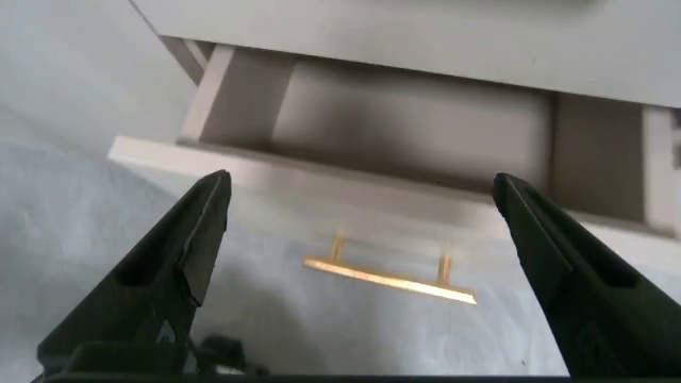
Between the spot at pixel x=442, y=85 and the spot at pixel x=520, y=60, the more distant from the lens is the spot at pixel x=442, y=85.
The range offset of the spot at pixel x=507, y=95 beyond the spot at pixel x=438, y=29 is 23.2 cm.
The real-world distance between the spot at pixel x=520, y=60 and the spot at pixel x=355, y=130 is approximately 24.6 cm.
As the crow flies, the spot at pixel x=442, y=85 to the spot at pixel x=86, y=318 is 42.5 cm.
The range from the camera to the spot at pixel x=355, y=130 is 42.4 cm.
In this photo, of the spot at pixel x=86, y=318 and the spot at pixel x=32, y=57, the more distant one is the spot at pixel x=32, y=57.
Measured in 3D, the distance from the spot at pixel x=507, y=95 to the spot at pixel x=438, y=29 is 27.6 cm.
